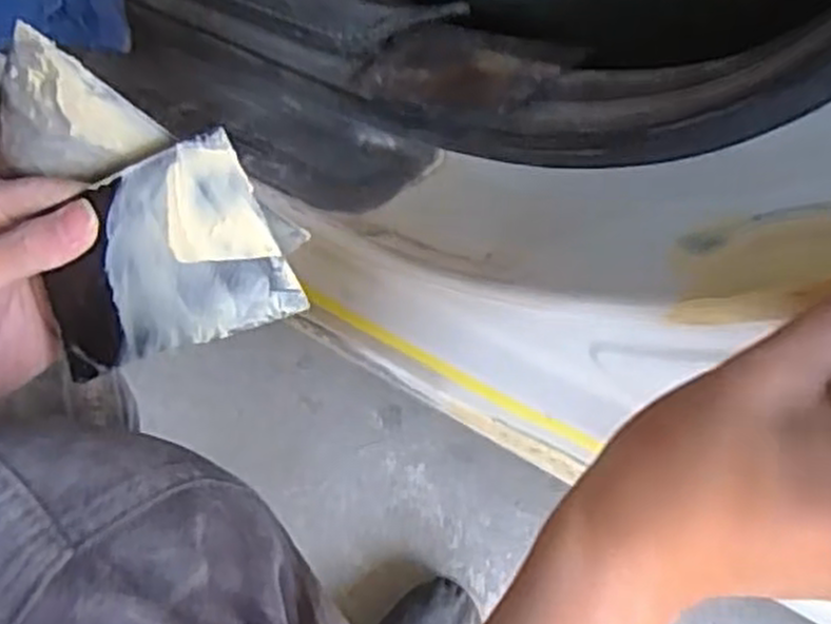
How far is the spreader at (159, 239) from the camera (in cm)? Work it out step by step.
Edge pixels: (53, 314), (306, 234)
Physical span ~ 10.9 cm
Span in the image = sqrt((306 - 53)**2 + (314 - 234)**2) = 265 px
Focal length ~ 840 px
Depth = focal length * physical span / span in the image = 840 * 10.9 / 265 = 34.6 cm
